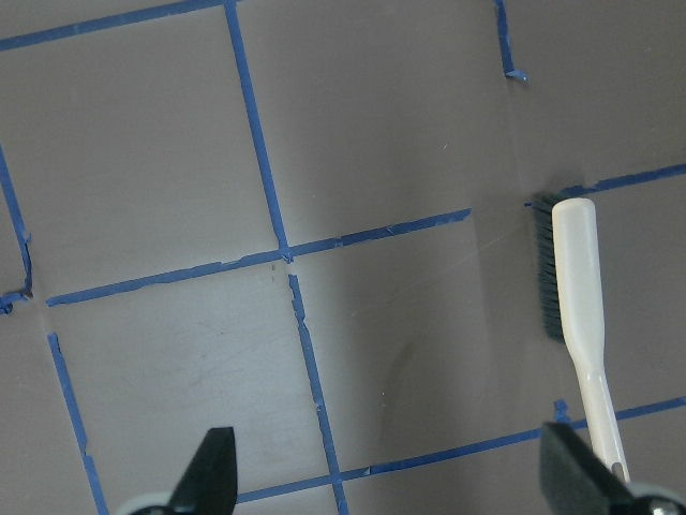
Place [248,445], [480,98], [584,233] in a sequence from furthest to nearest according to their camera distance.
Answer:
[248,445]
[480,98]
[584,233]

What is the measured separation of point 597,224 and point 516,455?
0.250 meters

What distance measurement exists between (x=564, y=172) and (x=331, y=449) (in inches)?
14.18

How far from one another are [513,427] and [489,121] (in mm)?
309

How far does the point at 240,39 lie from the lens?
0.457 meters

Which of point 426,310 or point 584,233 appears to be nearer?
point 584,233

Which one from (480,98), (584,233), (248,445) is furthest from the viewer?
(248,445)

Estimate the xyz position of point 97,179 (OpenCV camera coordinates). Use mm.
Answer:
(-234, -75, 468)

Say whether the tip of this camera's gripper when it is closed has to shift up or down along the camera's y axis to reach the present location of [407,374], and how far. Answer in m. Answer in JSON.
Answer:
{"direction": "down", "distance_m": 0.059}

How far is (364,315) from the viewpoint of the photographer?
19.42 inches

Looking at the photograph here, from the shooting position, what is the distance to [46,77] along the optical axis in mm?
454

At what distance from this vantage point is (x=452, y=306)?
1.623 ft

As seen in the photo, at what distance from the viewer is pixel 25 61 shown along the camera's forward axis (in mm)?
452

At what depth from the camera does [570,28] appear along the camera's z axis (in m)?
0.465

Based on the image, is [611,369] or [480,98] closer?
[480,98]

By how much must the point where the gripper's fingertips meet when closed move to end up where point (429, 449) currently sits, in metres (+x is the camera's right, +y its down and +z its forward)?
(0.074, 0.138, 0.353)

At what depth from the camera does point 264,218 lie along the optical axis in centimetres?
47.8

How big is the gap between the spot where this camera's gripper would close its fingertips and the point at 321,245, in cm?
33.3

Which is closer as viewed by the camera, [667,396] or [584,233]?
[584,233]

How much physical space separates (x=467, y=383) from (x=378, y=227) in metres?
0.183

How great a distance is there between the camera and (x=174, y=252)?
0.479m

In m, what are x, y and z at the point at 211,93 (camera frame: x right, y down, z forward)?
(-0.125, -0.154, 0.462)

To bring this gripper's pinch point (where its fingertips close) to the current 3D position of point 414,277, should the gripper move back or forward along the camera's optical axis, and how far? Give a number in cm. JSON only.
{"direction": "forward", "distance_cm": 33.0}

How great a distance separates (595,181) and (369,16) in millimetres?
268

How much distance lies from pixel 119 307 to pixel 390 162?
298 millimetres

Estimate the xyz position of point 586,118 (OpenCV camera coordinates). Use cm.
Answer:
(23.1, -13.5, 47.7)

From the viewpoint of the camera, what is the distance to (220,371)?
49.5 cm
